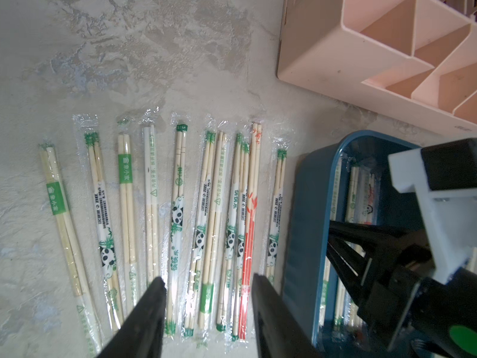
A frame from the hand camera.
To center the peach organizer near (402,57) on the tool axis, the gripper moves 17.0 centimeters right and 9.4 centimeters up.
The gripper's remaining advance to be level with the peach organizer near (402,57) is 14.0 centimeters.
